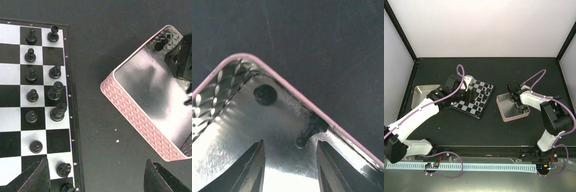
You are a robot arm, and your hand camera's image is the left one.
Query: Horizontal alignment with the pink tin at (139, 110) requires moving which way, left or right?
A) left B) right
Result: B
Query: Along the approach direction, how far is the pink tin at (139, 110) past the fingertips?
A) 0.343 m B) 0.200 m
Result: B
